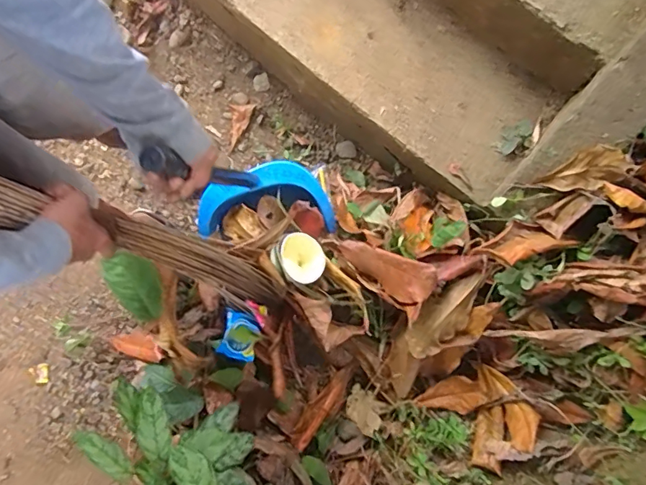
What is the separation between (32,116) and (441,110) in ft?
2.450

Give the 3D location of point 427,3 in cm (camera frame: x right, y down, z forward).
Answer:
(22.6, -51.8, 102.7)

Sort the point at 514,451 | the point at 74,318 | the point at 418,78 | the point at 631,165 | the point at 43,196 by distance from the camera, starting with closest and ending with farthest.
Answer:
the point at 43,196 < the point at 631,165 < the point at 514,451 < the point at 418,78 < the point at 74,318

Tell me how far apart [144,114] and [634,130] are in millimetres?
818

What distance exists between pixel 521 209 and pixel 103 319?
0.961 meters

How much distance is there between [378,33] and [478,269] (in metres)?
0.550

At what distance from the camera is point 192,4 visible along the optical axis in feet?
4.057

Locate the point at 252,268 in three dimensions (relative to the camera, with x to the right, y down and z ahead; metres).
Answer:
(-0.139, 0.050, 0.929)

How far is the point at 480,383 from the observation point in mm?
1034

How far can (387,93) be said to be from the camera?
1.007m

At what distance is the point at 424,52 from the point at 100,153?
0.824 meters

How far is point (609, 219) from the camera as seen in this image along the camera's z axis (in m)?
0.833

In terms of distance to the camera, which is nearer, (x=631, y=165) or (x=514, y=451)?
(x=631, y=165)

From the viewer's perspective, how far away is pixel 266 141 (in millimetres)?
1191

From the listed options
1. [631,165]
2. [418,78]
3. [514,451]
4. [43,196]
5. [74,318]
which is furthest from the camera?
[74,318]

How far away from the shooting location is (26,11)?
0.352 meters

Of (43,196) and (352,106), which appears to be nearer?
(43,196)

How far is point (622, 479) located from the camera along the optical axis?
846 mm

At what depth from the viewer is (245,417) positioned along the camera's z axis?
1038mm

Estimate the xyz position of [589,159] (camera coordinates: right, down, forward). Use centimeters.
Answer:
(47.8, -14.9, 85.1)

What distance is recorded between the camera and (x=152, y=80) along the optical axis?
1.645ft

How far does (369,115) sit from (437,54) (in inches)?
7.94

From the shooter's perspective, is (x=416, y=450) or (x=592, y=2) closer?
(x=592, y=2)
